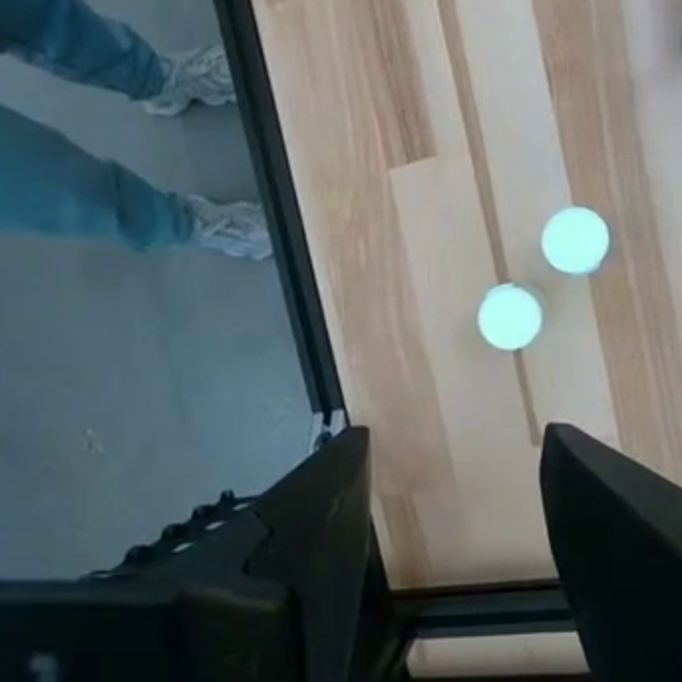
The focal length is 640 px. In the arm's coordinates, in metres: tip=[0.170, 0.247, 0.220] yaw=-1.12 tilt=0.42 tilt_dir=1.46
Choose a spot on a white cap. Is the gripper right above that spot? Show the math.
White cap: pixel (511, 313)
Spot straight below the gripper: (579, 321)
Gap right in the image ≈ -0.022 m
Gap up in the image ≈ 0.010 m
Image right, in the arm's axes = (cos(yaw), sin(yaw)) = (cos(-1.12), sin(-1.12)) = (0.436, -0.900)
Image up, in the arm's axes = (-sin(yaw), cos(yaw)) = (0.900, 0.436)
Move = gap right × image right + gap up × image up = -0.022 × (0.436, -0.900) + 0.010 × (0.900, 0.436) = (-0.001, 0.024) m
Target = tip + move = (0.170, 0.247) + (-0.001, 0.024) = (0.169, 0.271) m
Length of the move = √((-0.001)² + 0.024²) = 0.024 m
Lined up (within 0.02 m)? 0.024 ≥ 0.02, so no
